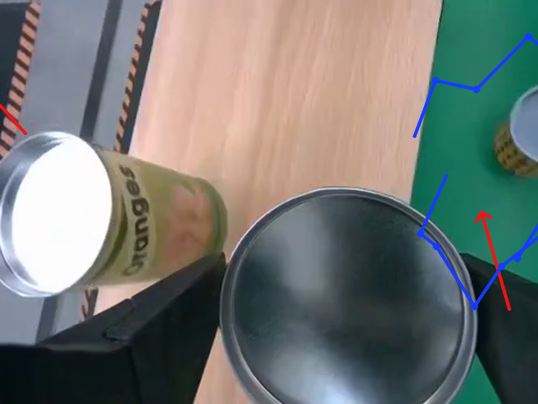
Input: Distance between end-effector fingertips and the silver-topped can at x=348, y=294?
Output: 1.5 centimetres
